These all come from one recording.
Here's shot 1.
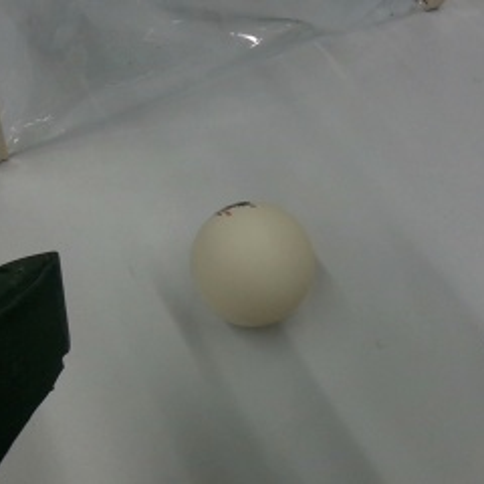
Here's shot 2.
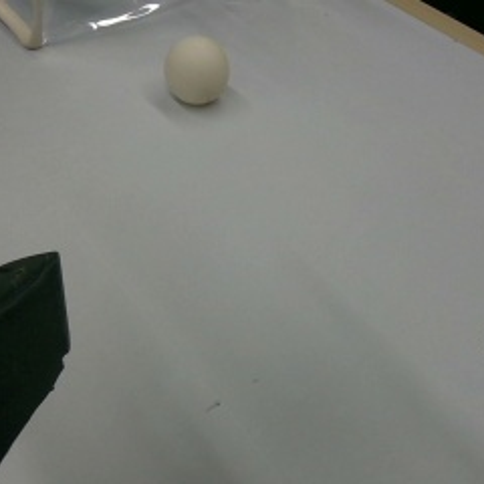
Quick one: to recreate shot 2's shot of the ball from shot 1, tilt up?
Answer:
no
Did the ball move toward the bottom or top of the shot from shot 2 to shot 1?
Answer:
bottom
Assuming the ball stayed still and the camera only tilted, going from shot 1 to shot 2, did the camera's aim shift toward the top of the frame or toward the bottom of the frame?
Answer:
toward the bottom of the frame
